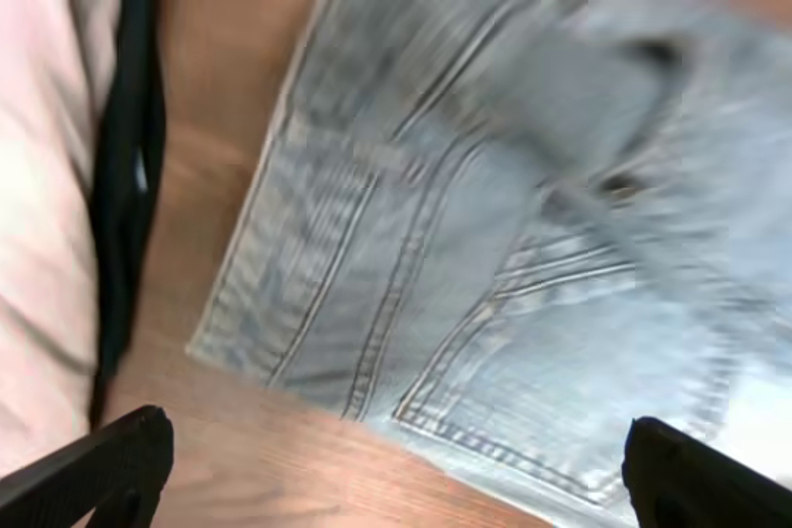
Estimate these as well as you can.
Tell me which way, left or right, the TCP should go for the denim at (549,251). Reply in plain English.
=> The denim at (549,251) lies to the gripper's right.
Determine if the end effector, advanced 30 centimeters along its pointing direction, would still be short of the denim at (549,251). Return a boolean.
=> false
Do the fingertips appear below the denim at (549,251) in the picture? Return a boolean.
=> True.
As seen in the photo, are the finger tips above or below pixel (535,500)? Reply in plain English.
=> In the photo, the finger tips are above pixel (535,500).
